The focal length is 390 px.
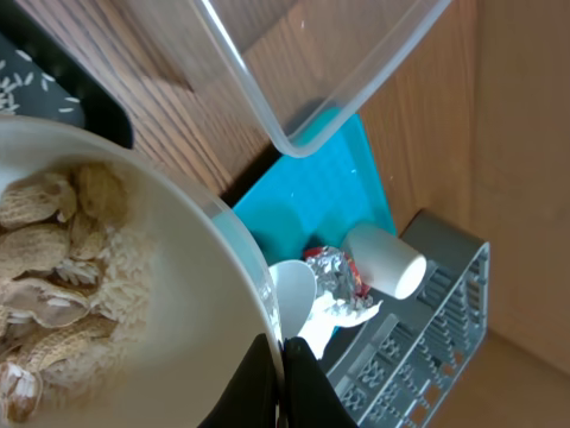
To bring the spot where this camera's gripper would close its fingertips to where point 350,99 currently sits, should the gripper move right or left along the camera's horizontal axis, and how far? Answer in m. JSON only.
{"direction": "right", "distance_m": 0.039}

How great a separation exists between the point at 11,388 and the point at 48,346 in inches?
0.70

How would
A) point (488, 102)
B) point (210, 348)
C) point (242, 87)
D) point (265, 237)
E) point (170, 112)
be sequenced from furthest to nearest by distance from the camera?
point (488, 102) → point (265, 237) → point (170, 112) → point (242, 87) → point (210, 348)

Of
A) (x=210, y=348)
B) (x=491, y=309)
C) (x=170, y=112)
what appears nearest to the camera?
(x=210, y=348)

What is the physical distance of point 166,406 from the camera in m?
0.13

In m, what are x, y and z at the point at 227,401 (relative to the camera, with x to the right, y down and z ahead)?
(-0.009, 0.030, 0.061)

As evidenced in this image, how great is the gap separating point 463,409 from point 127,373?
4.087 feet

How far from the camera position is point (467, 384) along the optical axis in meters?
1.14

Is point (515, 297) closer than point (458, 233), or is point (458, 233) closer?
point (458, 233)

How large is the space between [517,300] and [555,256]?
0.866 ft

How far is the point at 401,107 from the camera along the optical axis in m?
0.44

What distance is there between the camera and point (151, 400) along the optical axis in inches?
5.10

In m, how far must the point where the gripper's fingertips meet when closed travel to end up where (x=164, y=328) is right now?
0.05

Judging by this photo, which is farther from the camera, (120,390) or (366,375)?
(366,375)

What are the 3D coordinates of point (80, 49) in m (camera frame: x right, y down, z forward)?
(-0.107, -0.086, 0.199)

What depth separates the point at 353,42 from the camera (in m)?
0.34

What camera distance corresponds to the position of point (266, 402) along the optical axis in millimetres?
63

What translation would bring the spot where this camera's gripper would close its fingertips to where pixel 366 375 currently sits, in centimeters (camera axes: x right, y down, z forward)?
(11.0, 18.0, 41.7)

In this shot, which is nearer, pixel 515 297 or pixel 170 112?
pixel 170 112

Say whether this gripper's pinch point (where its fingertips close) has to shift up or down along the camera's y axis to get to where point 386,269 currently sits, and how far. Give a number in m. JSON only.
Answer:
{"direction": "down", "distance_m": 0.027}

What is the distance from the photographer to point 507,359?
1134mm

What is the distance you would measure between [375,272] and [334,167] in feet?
0.44

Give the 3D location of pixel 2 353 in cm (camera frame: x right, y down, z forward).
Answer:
(-9.3, 4.6, 12.5)

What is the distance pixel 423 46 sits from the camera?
420 millimetres

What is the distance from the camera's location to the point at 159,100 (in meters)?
0.24

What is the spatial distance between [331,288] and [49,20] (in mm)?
334

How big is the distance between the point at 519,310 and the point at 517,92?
2.191 feet
